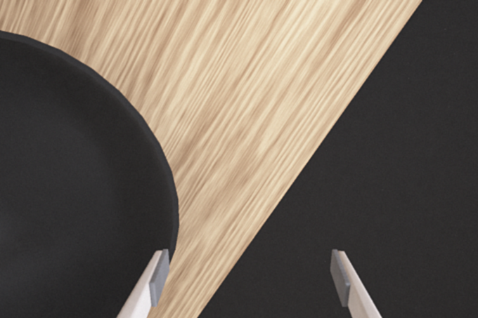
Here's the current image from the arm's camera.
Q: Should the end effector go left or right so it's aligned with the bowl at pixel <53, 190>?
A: From what I can see, left.
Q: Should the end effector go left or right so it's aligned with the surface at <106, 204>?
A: From what I can see, left.
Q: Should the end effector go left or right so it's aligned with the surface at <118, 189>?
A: From what I can see, left.
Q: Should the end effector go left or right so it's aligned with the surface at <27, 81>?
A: From what I can see, left.
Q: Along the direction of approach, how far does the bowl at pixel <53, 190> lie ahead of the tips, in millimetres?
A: 81 mm.
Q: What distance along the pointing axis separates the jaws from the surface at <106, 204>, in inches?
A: Roughly 3.2 in.
